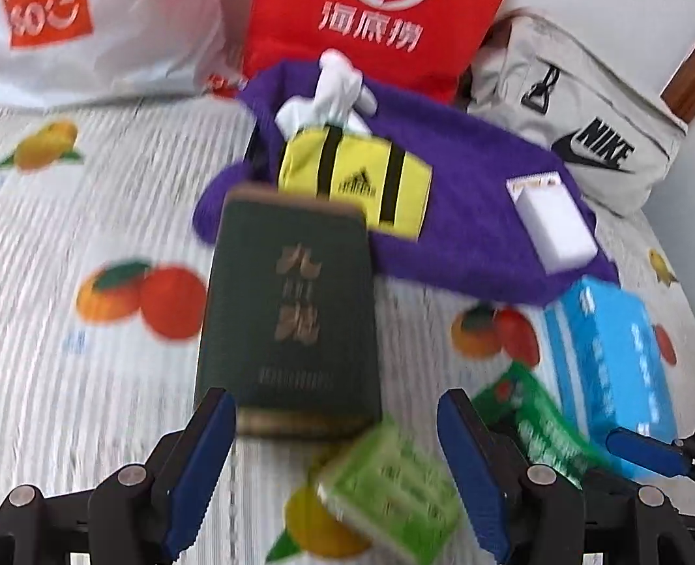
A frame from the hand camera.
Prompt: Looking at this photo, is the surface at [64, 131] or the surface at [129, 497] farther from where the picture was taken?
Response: surface at [64, 131]

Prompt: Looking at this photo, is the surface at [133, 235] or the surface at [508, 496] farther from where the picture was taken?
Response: surface at [133, 235]

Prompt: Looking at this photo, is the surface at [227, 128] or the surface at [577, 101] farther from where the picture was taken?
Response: surface at [577, 101]

